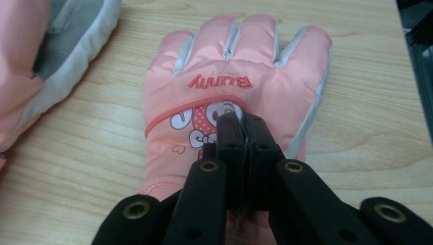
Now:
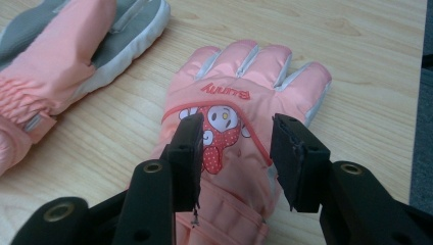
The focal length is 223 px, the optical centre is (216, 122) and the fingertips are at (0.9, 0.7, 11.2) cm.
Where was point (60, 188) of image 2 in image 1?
[35, 243]
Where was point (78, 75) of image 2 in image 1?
[19, 92]
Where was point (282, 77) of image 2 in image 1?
[277, 50]
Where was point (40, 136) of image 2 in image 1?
out of view
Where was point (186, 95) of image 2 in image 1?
[171, 95]
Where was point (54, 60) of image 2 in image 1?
out of view
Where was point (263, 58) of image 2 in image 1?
[250, 32]
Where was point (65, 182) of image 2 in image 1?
[40, 234]
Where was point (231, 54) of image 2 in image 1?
[210, 35]
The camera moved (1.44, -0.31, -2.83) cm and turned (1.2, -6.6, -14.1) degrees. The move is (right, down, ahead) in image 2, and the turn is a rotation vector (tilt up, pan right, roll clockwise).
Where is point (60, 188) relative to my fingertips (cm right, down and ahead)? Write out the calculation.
In image 1: (35, 243)
Lens distortion: small
Corrected for the turn = (35, 243) rotated by (-1.2, 6.6, 14.1) degrees = (51, 197)
Parallax in x = 51 − 60 = -9 px, too small to triangulate
Estimated depth ≈ 15.4 cm
Right of the camera = (x − centre x) × depth / focal length = (60 − 216) × 15.4 / 223 = -10.8 cm
Down from the camera = (y − centre y) × depth / focal length = (188 − 122) × 15.4 / 223 = 4.6 cm
Offset = (right, down, depth) − fingertips = (-10.8, 4.6, 15.4) − (0.9, 0.7, 11.2) = (-11.7, 3.9, 4.2) cm
Is that point where the fingertips would close? no
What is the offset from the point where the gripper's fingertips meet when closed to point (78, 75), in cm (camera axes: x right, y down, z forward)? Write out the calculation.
In image 1: (19, 92)
Lens distortion: small
Corrected for the turn = (19, 92) rotated by (-1.2, 6.6, 14.1) degrees = (72, 59)
Parallax in y = 59 − 75 = -16 px
Pixels from centre = 59 − 122 = -63 px
Depth = (focal length × move down − pixels from centre × move ahead) / parallax = (223 × (-0.31) − (-63) × (-2.83)) / (-16) = (-69.13 − 178.29) / (-16) = -247.42 / (-16) = 15.5 cm
Right of the camera = (x − centre x) × depth / focal length = (78 − 216) × 15.5 / 223 = -9.6 cm
Down from the camera = (y − centre y) × depth / focal length = (75 − 122) × 15.5 / 223 = -3.3 cm
Offset = (right, down, depth) − fingertips = (-9.6, -3.3, 15.5) − (0.9, 0.7, 11.2) = (-10.5, -4.0, 4.3) cm
Is that point where the fingertips would close? no
